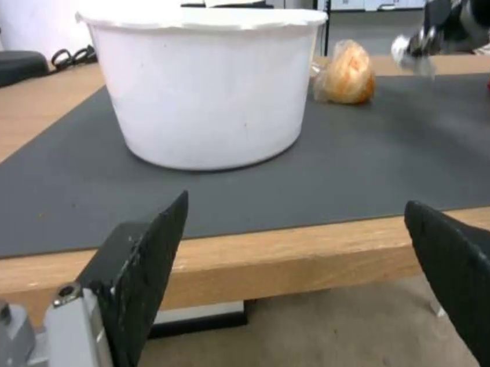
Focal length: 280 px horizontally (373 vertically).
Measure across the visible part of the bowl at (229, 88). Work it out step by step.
Actual size ≈ 18.2 cm
Opposite edges: (105, 82), (306, 93)
Apparent size = √((306 - 105)² + (93 - 82)²) = 201 px
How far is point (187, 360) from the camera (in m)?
1.048
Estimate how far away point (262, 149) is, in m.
0.269
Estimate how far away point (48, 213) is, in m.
0.209
